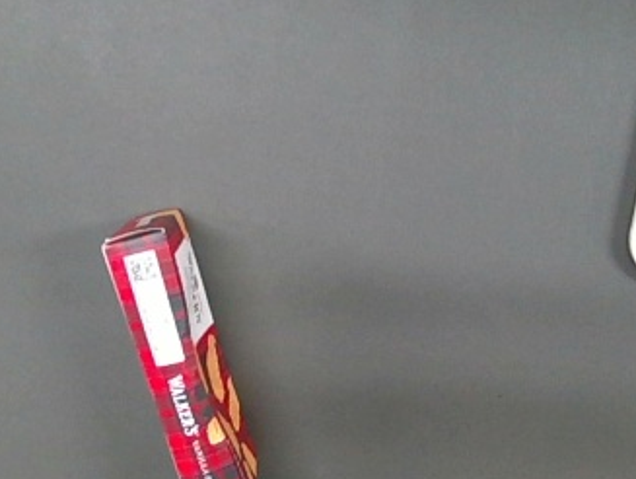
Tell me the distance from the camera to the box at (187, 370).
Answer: ~47.6cm
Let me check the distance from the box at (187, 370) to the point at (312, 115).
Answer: ~20.1cm
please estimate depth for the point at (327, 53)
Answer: ~53.9cm
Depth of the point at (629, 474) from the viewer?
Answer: ~61.3cm
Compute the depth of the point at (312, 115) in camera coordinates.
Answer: ~54.6cm
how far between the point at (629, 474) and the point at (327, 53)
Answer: ~41.0cm
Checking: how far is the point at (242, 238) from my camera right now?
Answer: ~56.1cm
